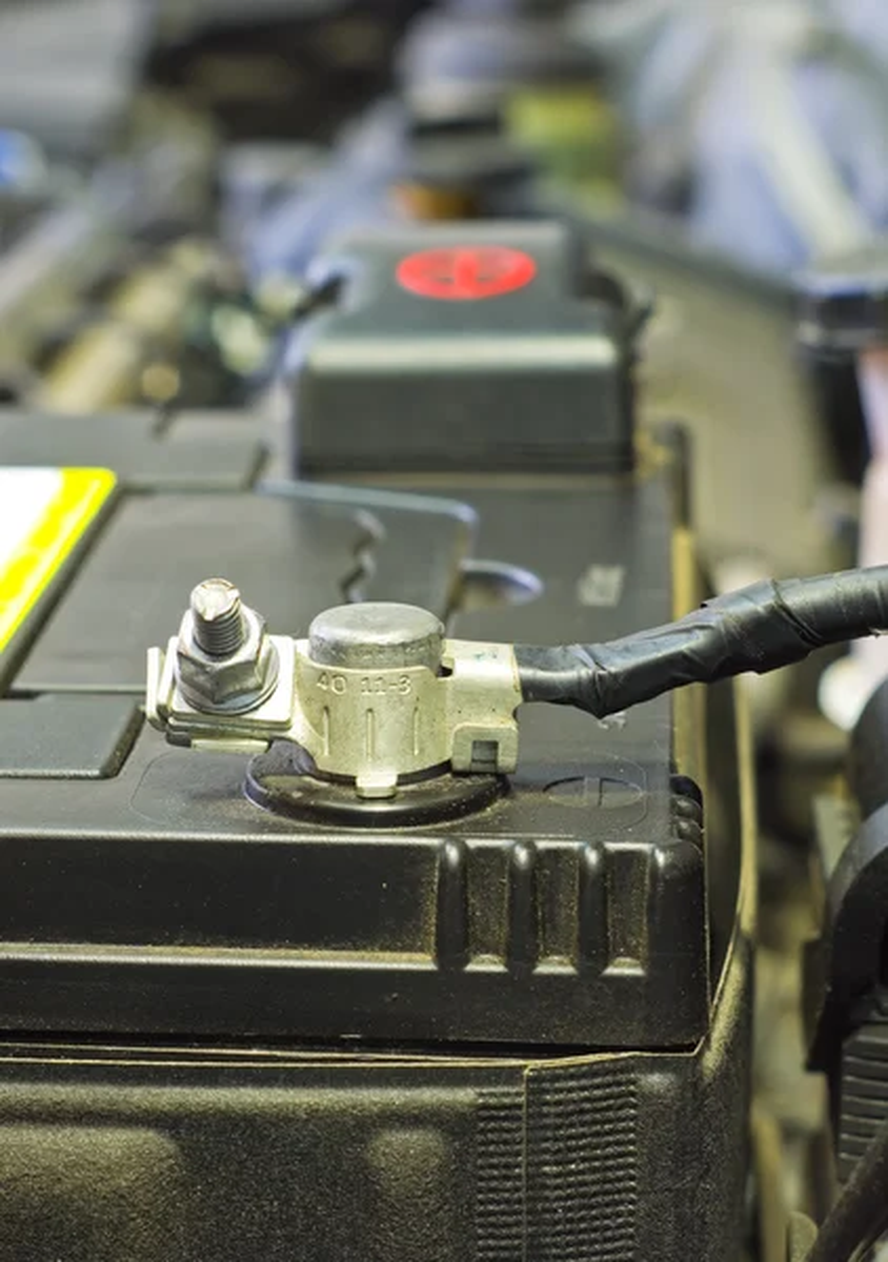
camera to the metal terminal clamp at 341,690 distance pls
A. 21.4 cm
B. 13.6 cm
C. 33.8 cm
C
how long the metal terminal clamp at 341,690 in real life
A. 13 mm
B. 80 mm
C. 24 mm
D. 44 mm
D
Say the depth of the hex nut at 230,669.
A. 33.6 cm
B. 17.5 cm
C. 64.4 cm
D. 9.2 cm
A
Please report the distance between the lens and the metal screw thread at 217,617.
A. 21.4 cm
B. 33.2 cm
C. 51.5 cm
B
